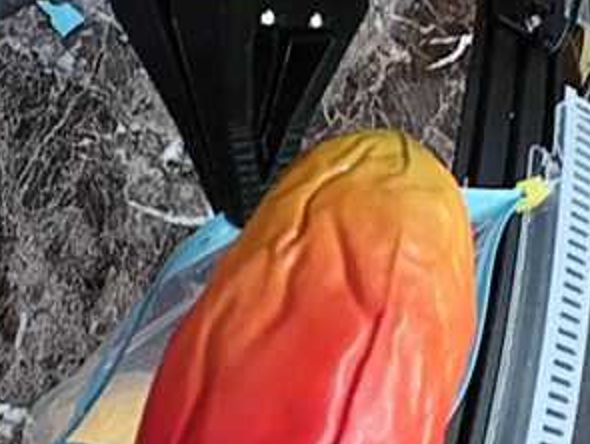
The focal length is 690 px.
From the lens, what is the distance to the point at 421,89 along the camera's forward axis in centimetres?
44.9

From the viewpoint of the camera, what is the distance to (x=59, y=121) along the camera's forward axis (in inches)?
13.87

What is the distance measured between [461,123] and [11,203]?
0.290 m

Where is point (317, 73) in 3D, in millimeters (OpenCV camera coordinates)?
(7, -44, 202)

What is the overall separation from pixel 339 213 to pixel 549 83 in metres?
0.451

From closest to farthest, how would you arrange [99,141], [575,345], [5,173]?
[5,173] < [99,141] < [575,345]

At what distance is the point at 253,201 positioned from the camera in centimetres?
19.9

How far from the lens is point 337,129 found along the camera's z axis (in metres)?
0.411

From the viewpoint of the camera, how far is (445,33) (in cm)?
47.6

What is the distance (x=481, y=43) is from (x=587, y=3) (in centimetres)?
14.5

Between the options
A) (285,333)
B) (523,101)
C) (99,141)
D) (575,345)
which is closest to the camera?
(285,333)

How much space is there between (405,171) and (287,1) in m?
0.082

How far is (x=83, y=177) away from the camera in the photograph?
0.348 meters

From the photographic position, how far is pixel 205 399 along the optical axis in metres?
0.091

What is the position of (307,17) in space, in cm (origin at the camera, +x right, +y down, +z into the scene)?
(0.4, -5.7, 18.6)

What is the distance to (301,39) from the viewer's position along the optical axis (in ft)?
0.669

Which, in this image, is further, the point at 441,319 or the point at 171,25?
the point at 171,25

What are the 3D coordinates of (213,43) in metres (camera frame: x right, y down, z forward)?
(-0.020, -0.045, 0.168)

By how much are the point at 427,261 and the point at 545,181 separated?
0.386 m

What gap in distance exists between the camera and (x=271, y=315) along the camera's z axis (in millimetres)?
96

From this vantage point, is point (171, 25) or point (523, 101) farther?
point (523, 101)

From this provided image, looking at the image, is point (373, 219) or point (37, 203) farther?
point (37, 203)

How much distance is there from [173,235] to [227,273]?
10.07 inches
